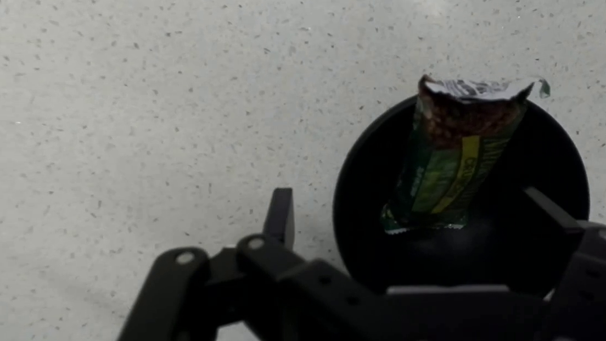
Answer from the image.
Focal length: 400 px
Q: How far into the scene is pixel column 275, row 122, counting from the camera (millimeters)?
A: Roughly 244 mm.
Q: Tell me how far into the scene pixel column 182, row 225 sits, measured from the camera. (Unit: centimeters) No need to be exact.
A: Roughly 26 cm.
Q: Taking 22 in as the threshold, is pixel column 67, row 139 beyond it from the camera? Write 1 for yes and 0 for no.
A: 0
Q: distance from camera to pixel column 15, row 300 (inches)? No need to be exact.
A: Roughly 11 in.
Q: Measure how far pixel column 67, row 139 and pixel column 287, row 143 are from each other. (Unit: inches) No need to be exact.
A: Roughly 5 in.
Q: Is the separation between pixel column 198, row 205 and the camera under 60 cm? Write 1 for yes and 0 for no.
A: 1
